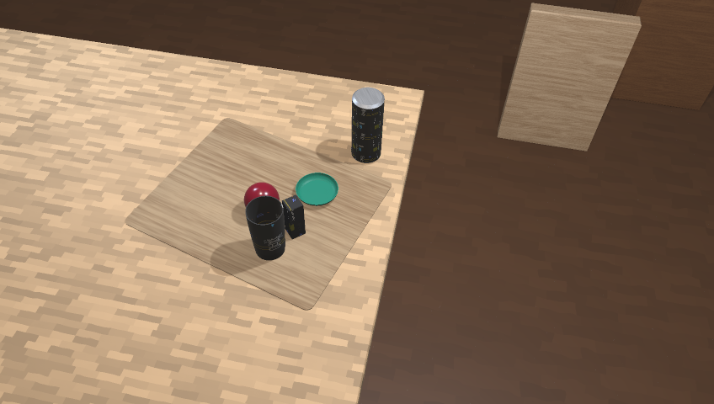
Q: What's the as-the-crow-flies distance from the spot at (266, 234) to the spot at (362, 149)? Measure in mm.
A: 256
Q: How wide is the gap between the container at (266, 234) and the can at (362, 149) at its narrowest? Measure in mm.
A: 205
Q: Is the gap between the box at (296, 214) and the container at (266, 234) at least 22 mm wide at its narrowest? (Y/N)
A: N
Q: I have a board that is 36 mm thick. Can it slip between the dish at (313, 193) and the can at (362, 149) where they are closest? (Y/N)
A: Y
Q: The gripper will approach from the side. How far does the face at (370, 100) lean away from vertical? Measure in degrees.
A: 89
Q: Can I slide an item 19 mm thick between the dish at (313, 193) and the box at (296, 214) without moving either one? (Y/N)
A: Y
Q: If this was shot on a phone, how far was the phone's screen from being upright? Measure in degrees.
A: 50
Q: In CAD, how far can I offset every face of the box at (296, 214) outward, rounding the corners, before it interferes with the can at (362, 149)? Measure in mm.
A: 168
